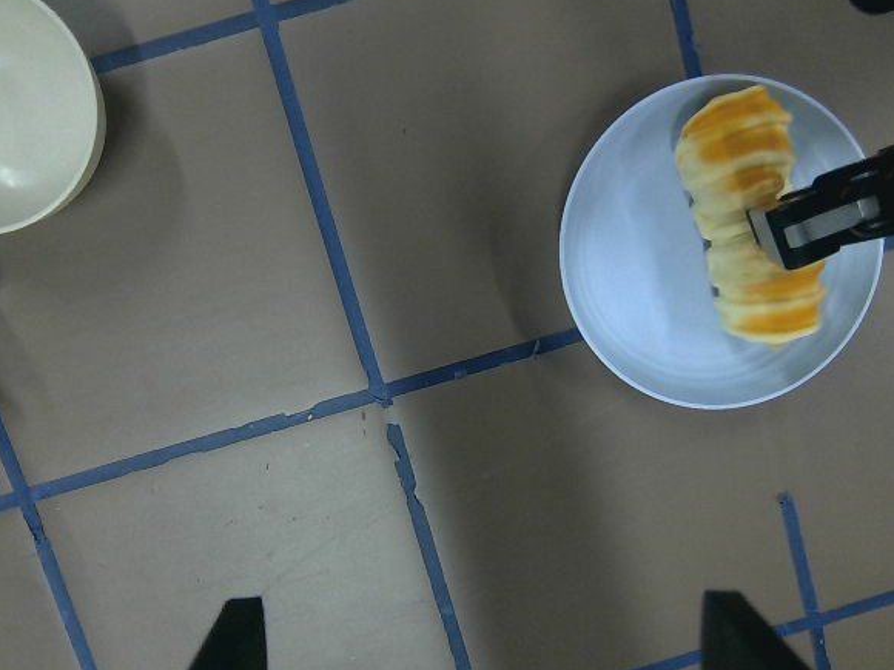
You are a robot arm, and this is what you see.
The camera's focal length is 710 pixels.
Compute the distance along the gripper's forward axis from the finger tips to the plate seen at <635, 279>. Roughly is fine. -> 12 inches
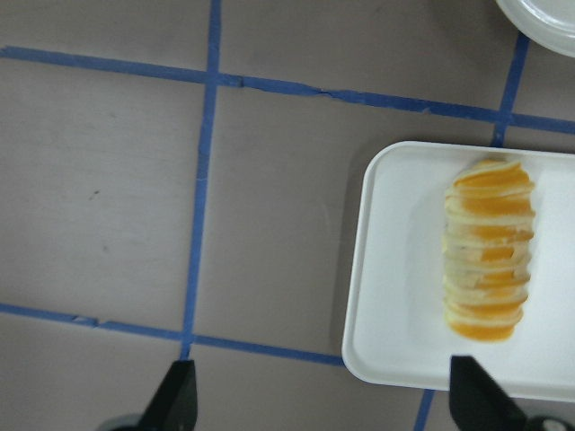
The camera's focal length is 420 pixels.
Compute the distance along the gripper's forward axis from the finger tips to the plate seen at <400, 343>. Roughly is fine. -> 9 inches
